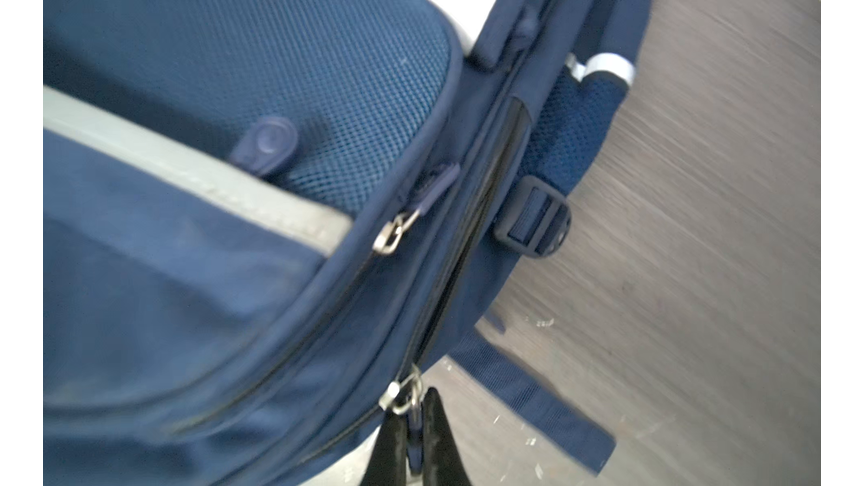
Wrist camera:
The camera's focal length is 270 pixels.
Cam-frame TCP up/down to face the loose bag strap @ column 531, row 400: down
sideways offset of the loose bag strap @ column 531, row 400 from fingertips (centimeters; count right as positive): +8
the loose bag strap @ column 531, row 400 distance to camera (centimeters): 18
